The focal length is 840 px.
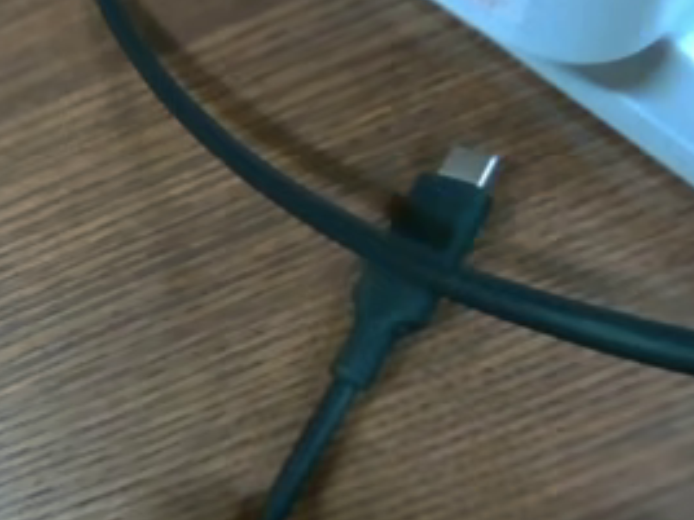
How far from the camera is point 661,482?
0.123 metres

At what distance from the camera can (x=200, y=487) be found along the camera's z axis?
124mm

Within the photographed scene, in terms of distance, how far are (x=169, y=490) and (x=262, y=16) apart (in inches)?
3.29

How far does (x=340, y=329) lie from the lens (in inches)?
5.18

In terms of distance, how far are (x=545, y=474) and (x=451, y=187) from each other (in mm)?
44

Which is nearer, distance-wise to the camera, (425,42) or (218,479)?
(218,479)

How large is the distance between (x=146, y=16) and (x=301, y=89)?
34mm

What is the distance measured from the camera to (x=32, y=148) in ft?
0.474

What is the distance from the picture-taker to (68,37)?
152mm

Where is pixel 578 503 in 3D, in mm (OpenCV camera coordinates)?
(32, 34, 122)

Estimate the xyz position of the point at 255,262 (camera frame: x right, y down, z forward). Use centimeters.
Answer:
(-1.5, 0.0, 13.6)

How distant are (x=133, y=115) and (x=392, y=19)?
4.8 centimetres

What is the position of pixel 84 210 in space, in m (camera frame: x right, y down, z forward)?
(-0.045, -0.009, 0.140)

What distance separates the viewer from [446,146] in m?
0.141

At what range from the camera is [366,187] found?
0.139m

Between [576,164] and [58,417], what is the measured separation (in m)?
0.091

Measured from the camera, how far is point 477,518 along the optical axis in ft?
0.400

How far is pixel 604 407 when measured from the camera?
12.6cm

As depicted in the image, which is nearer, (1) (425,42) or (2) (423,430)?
(2) (423,430)

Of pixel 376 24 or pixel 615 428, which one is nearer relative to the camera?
pixel 615 428

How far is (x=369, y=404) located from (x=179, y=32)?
0.075 meters
